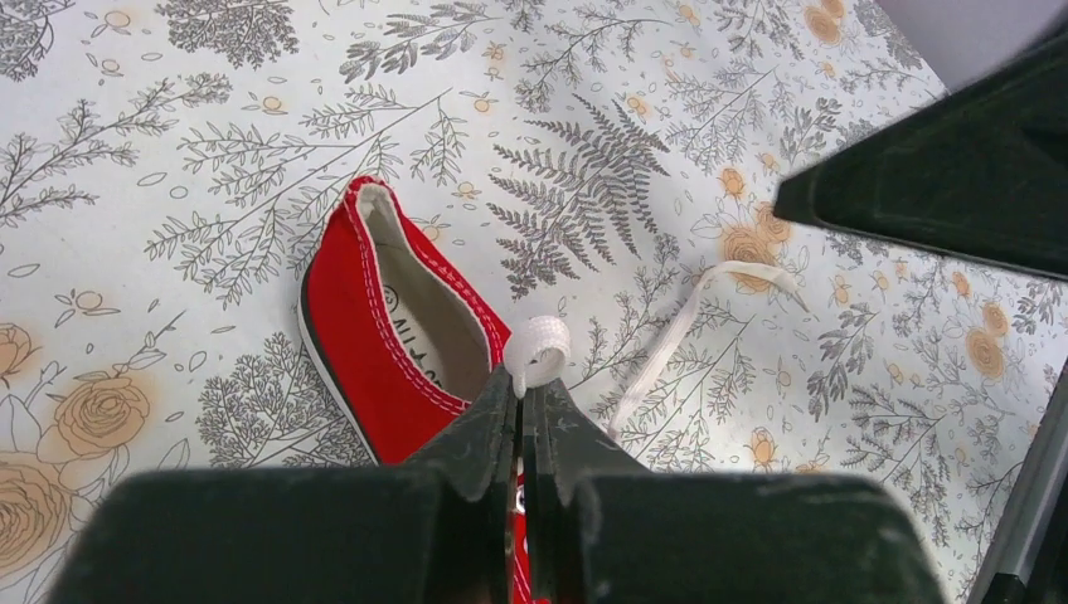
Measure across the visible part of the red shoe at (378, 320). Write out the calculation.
Physical span ≈ 6.3 cm
Endpoints: (318, 371), (447, 263)
Span in pixels = √((447 − 318)² + (371 − 263)²) = 168 px
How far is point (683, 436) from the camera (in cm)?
28.1
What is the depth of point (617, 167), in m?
0.326
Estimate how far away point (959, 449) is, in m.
0.357
